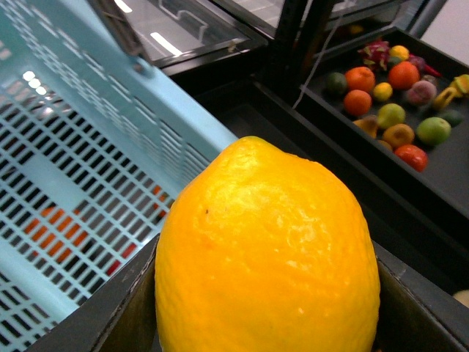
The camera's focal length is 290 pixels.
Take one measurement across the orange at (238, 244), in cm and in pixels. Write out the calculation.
Physical span ~ 5.6 cm
Edge pixels: (158, 244), (371, 244)
Span in the image = 371 - 158 = 213 px
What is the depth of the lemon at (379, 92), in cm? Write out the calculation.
Physical span ~ 6.9 cm
Edge pixels: (372, 92), (392, 92)
Span in the image = 392 - 372 = 20 px
Distance from the camera = focal length * physical span / span in the image = 290 * 6.9 / 20 = 100.0 cm
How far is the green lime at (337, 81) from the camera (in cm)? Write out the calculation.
Physical span ~ 7.3 cm
Edge pixels: (337, 72), (337, 95)
Span in the image = 95 - 72 = 23 px
Distance from the camera = focal length * physical span / span in the image = 290 * 7.3 / 23 = 92.0 cm
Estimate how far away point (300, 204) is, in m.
0.068
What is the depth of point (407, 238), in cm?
65.0
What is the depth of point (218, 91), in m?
0.764
